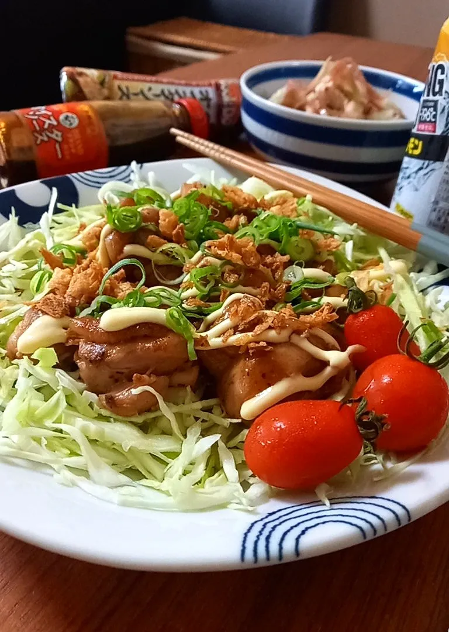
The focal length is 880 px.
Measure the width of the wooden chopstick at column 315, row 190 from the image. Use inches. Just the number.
0.4
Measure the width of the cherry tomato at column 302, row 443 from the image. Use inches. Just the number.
1.3
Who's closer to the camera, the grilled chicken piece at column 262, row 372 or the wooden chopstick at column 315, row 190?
grilled chicken piece
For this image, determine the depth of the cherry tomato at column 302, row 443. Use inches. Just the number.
13.1
